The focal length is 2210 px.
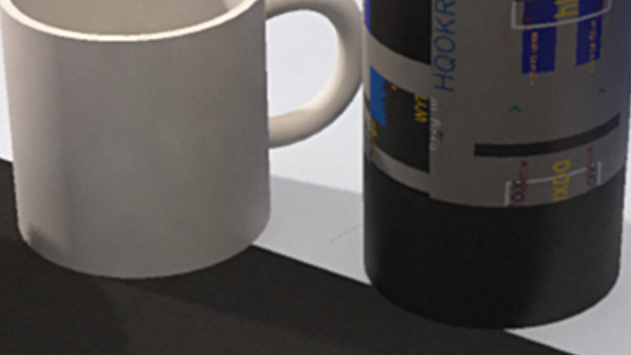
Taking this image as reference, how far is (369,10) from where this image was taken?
60.2 centimetres

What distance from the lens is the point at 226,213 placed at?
0.65m

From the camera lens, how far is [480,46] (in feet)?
1.90

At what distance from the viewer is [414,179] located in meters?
0.61

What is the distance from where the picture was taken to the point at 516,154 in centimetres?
59.3

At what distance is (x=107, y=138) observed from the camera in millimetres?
626

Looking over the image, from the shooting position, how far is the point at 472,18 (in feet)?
1.89

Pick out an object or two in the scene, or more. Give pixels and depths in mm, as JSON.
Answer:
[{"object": "mug", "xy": [153, 107], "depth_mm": 621}]

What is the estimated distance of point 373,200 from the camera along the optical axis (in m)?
0.63

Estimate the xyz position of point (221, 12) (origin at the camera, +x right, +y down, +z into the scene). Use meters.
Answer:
(-0.029, -0.051, 0.677)
